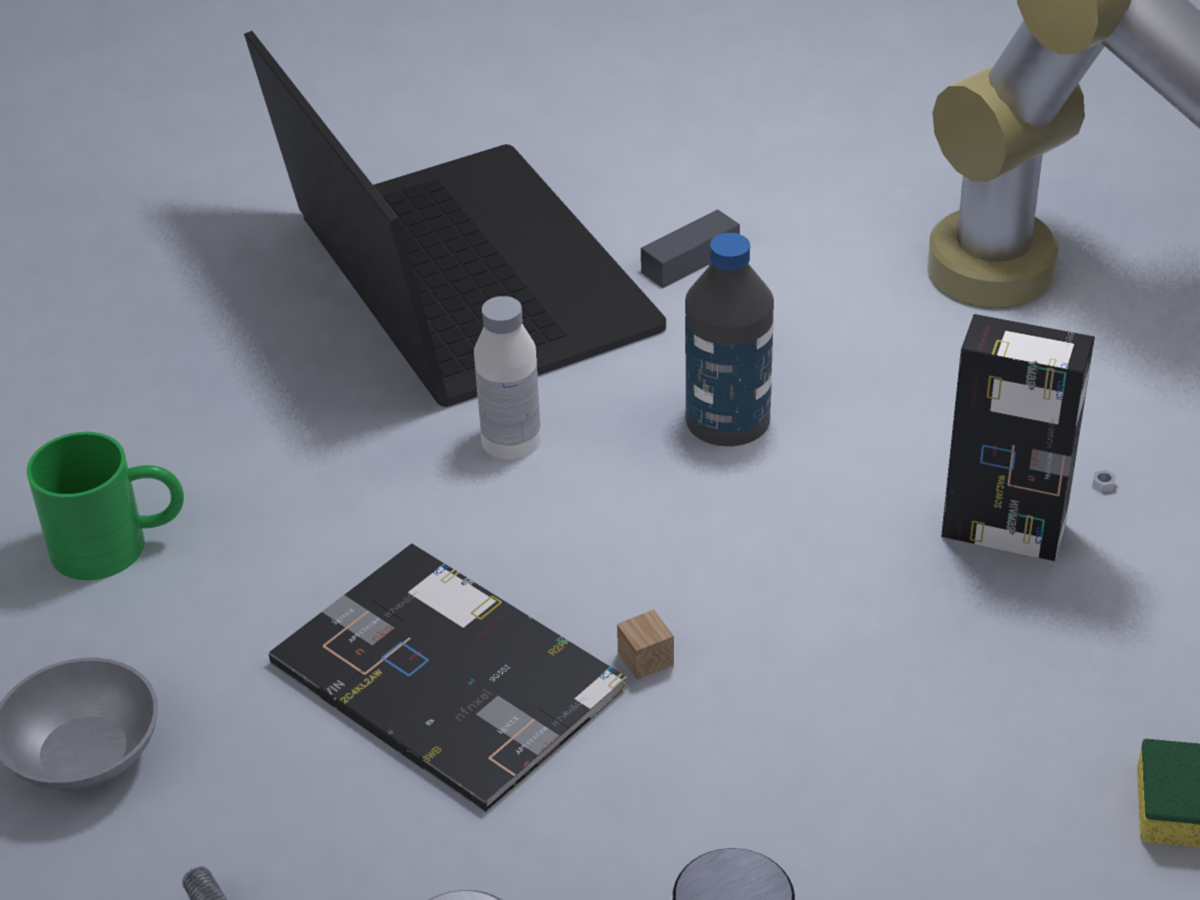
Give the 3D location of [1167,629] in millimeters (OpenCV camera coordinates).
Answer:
(407, 129, 1560)

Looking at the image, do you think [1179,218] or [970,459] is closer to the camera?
[970,459]

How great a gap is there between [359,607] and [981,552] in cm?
46.4

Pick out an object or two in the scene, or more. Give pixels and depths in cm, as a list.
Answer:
- bowl (76, 723): 151.7 cm
- block (645, 644): 152.3 cm

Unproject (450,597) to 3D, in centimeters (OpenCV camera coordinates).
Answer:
(-10.9, 10.8, 158.9)

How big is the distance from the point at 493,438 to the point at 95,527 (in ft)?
1.032

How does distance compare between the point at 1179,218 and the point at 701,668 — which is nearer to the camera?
the point at 701,668

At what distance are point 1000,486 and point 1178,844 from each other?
299mm

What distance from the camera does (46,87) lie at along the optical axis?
215.1 centimetres

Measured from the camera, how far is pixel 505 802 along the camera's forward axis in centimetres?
145.9

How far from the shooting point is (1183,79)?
62.97 inches

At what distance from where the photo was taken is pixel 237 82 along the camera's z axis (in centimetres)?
214.8

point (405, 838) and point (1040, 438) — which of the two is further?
point (1040, 438)

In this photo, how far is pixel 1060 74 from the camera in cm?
167.7

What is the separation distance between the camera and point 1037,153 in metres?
1.762

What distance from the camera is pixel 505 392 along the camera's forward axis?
1671 mm

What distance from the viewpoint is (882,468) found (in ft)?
5.568

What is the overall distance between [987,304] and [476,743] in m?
0.632
